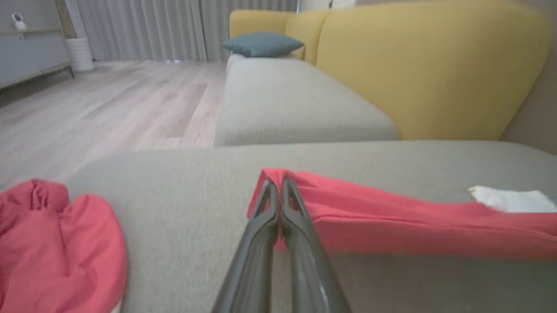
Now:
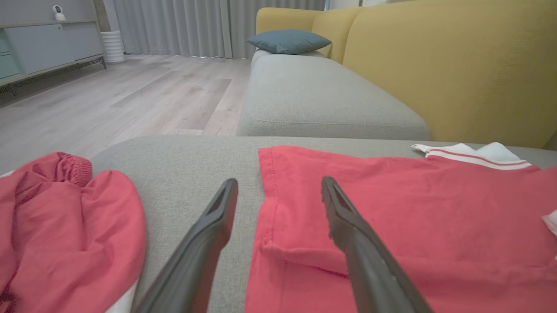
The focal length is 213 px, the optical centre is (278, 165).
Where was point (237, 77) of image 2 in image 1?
[213, 81]
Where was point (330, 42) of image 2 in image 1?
[303, 44]
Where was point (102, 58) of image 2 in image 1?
[69, 67]
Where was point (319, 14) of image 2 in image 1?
[291, 16]
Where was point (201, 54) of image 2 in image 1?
[174, 58]
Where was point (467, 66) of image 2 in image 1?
[426, 68]
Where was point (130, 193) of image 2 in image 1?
[108, 216]
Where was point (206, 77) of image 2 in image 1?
[182, 82]
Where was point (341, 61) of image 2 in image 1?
[314, 63]
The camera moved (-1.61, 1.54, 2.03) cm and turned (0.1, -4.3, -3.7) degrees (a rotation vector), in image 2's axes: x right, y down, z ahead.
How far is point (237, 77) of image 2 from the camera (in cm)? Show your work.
Match in image 1: (213, 81)
Lens distortion: small
With the camera's turn undone = (213, 81) rotated by (-0.1, 4.3, 3.7) degrees = (236, 80)
Parallax in y = 80 - 77 = 3 px, too small to triangulate
Depth by eye ≈ 234.9 cm
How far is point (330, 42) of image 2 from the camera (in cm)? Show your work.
Match in image 1: (303, 44)
Lens distortion: small
With the camera's turn undone = (303, 44) rotated by (-0.1, 4.3, 3.7) degrees = (327, 45)
Parallax in x = 327 - 330 = -3 px, too small to triangulate
Depth by eye ≈ 161.6 cm
